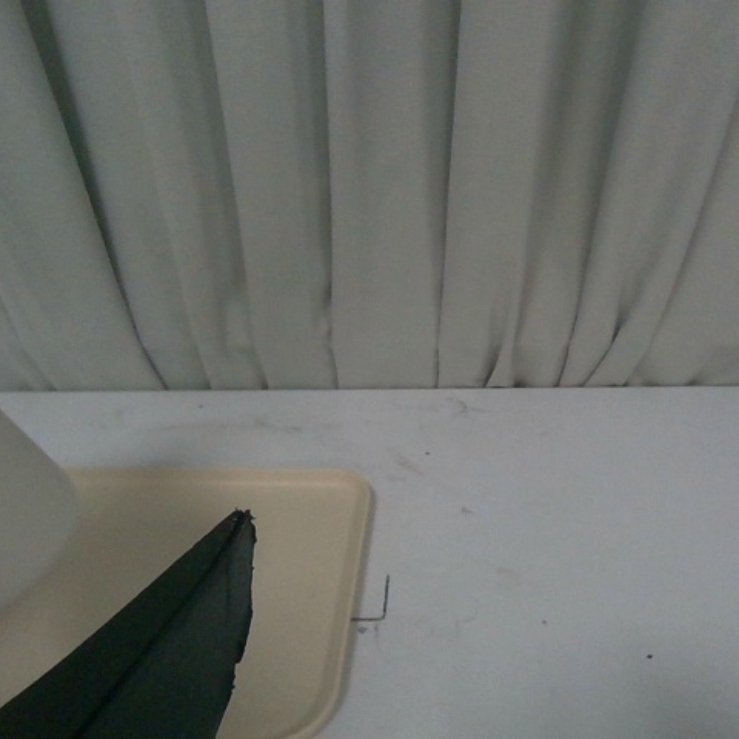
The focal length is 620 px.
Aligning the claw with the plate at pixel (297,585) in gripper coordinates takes 9.7 cm left and 26.1 cm down.
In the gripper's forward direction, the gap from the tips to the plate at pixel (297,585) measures 21.2 cm.
